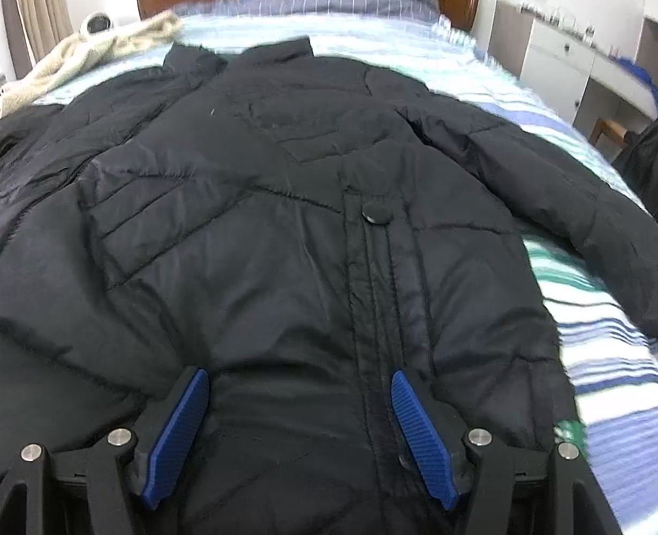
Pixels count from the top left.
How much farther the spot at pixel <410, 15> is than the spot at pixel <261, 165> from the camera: 895 mm.
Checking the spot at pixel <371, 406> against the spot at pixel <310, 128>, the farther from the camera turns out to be the spot at pixel <310, 128>.
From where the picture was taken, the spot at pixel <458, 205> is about 162 mm away.
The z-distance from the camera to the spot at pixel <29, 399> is 74 mm.
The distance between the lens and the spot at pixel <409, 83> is 333 mm.
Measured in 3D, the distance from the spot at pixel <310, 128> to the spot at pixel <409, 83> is 205 mm.
